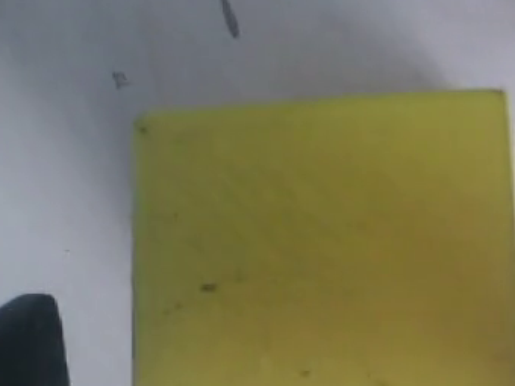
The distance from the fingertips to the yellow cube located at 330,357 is 1 centimetre.
